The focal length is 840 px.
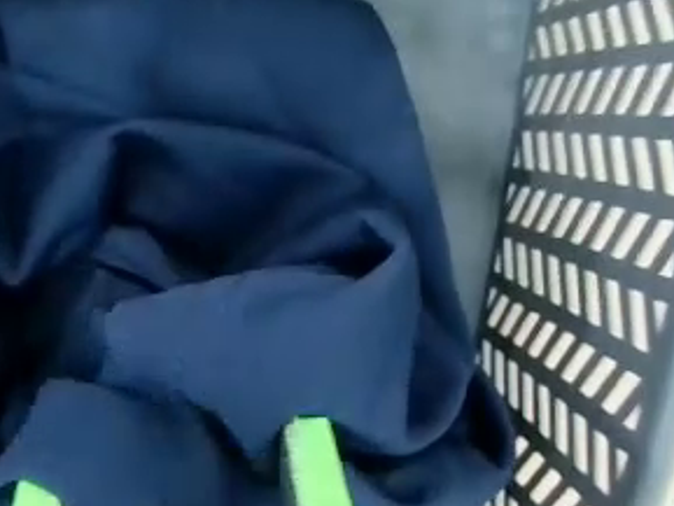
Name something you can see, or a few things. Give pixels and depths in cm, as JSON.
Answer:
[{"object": "basket", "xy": [453, 19], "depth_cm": 27.3}]

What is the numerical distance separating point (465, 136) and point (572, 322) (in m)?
0.085

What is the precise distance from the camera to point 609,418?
192 millimetres

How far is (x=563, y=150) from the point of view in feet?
0.789

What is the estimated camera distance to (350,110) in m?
0.221

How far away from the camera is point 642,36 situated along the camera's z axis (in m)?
0.200

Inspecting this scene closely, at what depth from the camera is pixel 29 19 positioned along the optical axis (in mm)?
216

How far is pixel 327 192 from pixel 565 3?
0.352 feet

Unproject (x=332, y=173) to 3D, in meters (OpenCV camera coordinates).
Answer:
(-0.001, -0.019, 0.203)

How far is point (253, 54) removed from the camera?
8.82 inches

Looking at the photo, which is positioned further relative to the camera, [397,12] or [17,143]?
[397,12]

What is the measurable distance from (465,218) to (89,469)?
0.186 metres

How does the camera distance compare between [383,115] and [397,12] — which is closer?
[383,115]

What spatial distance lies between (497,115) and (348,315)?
0.510 feet

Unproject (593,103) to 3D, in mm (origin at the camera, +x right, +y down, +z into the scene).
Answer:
(71, -41, 225)

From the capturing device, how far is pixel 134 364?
0.141 m

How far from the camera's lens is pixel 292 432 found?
0.454 feet

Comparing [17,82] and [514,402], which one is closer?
[17,82]
